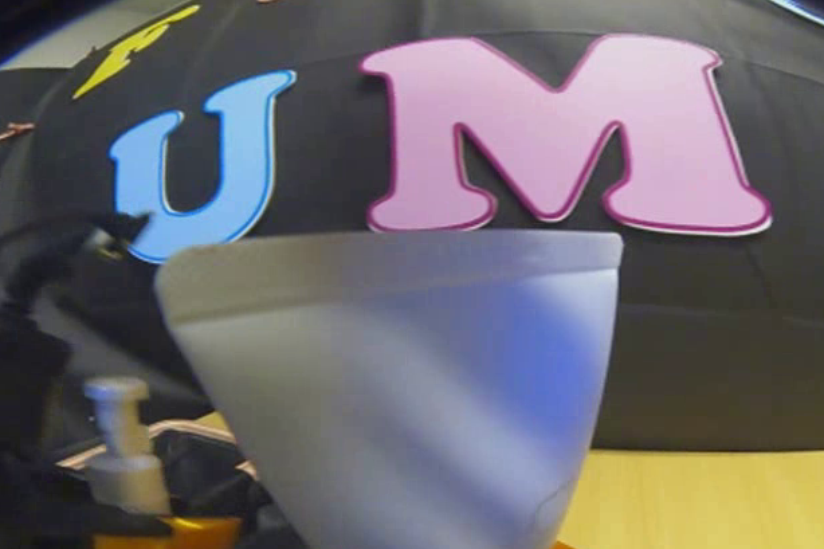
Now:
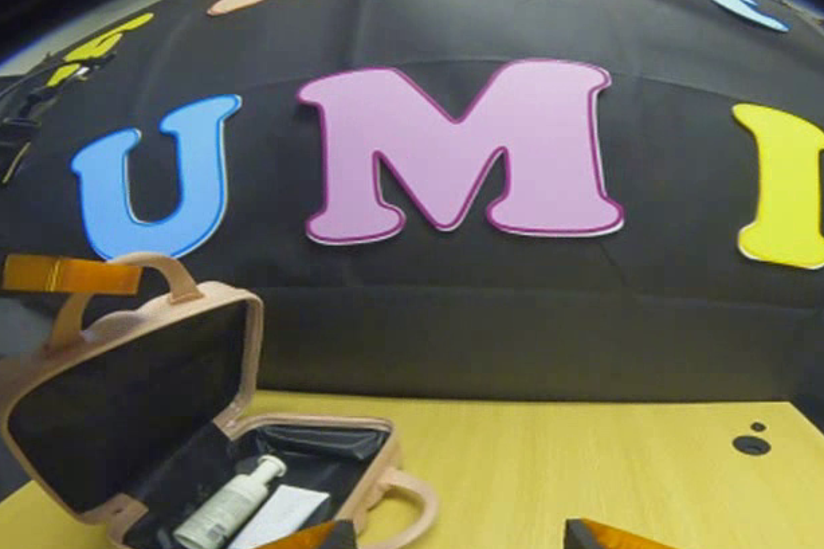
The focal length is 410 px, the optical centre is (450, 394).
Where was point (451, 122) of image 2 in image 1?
[550, 92]
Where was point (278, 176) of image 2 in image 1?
[335, 157]
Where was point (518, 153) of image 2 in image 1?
[636, 130]
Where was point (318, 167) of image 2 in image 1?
[385, 142]
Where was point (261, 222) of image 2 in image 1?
[313, 210]
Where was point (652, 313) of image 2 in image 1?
[790, 340]
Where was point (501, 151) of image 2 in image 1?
[615, 126]
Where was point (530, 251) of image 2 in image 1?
[659, 253]
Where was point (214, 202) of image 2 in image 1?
[258, 186]
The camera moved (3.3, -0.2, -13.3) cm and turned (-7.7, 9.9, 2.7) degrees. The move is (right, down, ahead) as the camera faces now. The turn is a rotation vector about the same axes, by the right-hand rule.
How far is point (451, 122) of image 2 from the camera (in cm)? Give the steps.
In image 1: (550, 92)
Lens distortion: too large to triangulate
Depth ≈ 34.6 cm
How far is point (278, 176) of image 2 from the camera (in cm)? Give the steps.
In image 1: (335, 157)
Lens distortion: too large to triangulate
Depth ≈ 39.5 cm
